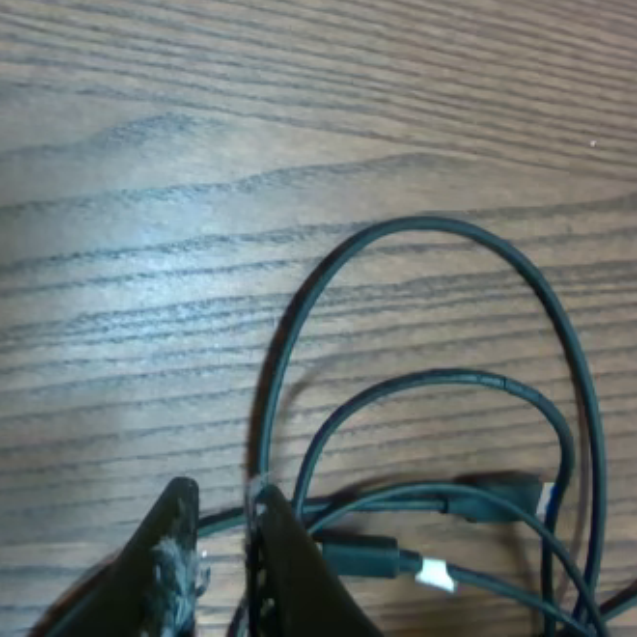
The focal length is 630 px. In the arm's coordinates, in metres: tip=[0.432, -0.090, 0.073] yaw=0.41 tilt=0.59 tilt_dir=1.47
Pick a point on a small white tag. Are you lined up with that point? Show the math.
Small white tag: at (433, 576)
Going straight down, the gripper lands at: (136, 429)
Error right in the image ≈ 0.095 m
Error up in the image ≈ -0.051 m
Image right, in the arm's axes = (cos(yaw), sin(yaw)) = (cos(0.41), sin(0.41)) = (0.917, 0.399)
Image up, in the arm's axes = (-sin(yaw), cos(yaw)) = (-0.399, 0.917)
Move = error right * image right + error up * image up = 0.095 * (0.917, 0.399) + (-0.051) * (-0.399, 0.917) = (0.107, -0.009) m
Target = tip + move = (0.432, -0.090) + (0.107, -0.009) = (0.539, -0.099) m
Distance to move = sqrt(0.107^2 + (-0.009)^2) = 0.107 m
Lined up (within 0.02 m)? 0.107 >= 0.02, so no
